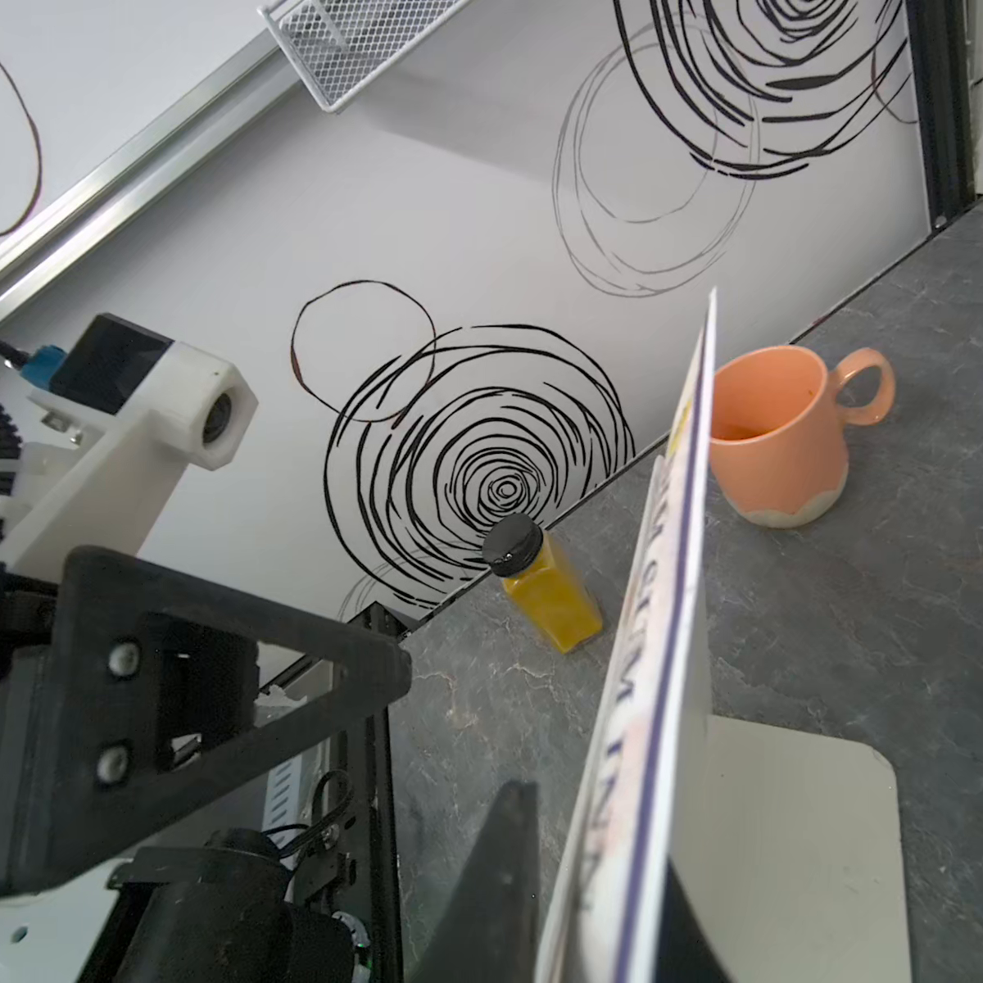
**Question:** Quick check: fingertips to the yellow bottle at <551, 596>, along the approach axis, how far? [mm]
**Answer:** about 254 mm

**Question:** How far across, left or right, is the yellow bottle at <551, 596> from the jaws? [mm]
**Answer:** left by 12 mm

